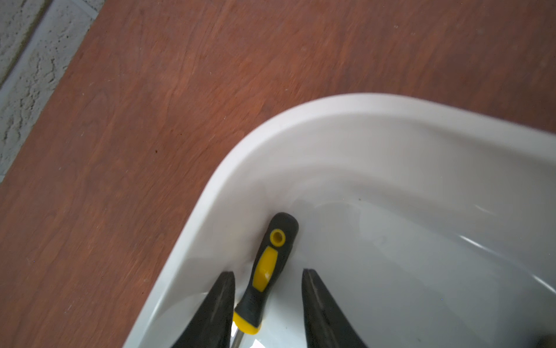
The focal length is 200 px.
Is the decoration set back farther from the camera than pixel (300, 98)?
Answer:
Can't see any decoration
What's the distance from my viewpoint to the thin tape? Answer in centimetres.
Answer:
Not in this picture
